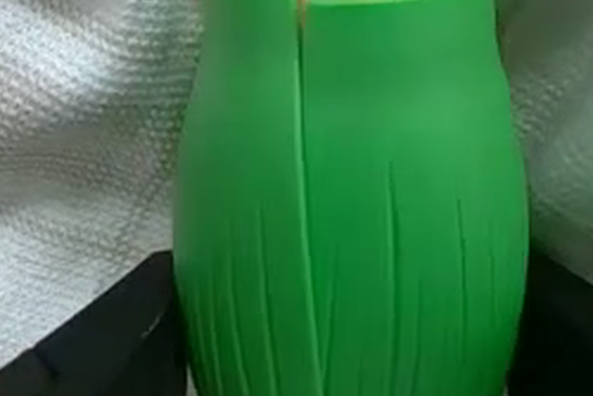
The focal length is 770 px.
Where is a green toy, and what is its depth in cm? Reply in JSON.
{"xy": [354, 212], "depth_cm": 7.8}
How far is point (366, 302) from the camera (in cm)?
8.0
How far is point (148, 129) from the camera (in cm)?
10.9
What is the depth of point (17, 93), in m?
0.10
